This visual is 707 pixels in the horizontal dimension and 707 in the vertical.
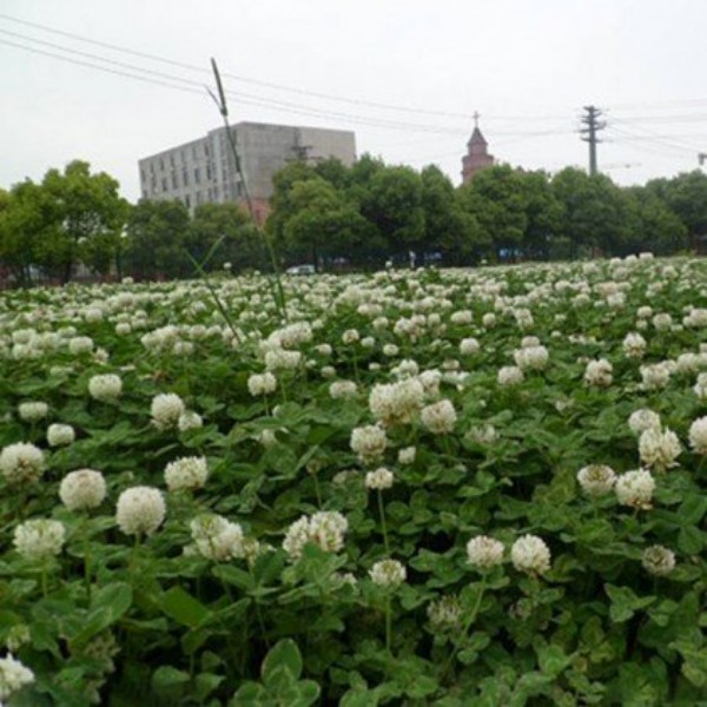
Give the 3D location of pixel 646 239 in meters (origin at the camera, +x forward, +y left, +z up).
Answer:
(46.72, -16.17, 6.28)

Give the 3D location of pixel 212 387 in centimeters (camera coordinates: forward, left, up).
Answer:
(266, 44, -11)

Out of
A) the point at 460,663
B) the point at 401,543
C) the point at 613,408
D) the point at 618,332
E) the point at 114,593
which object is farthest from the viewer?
the point at 618,332

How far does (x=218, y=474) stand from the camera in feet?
6.44

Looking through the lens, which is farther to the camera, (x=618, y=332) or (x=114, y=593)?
(x=618, y=332)

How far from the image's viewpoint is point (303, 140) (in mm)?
76875

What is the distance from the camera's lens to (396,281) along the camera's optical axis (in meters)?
6.59

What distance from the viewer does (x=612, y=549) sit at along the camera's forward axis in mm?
1604

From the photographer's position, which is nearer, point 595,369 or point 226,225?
point 595,369

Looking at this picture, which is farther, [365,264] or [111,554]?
[365,264]

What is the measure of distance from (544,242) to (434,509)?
41.7m

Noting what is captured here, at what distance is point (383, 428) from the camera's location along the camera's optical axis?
2.03 meters

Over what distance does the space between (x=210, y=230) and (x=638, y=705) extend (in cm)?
3793

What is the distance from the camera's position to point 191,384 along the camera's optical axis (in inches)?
105

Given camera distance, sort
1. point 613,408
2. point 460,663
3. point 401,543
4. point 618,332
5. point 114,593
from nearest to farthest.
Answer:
1. point 114,593
2. point 460,663
3. point 401,543
4. point 613,408
5. point 618,332

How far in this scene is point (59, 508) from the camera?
1.76 m

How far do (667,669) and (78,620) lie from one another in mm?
981

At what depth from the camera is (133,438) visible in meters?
2.16

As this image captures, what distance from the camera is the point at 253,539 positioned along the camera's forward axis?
4.95 feet

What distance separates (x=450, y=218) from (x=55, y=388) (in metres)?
33.3

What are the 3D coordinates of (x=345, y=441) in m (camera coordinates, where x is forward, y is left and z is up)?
(2.15, 0.02, -0.22)

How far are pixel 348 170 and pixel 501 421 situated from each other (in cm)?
3645

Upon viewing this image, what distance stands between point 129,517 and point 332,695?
0.45 meters
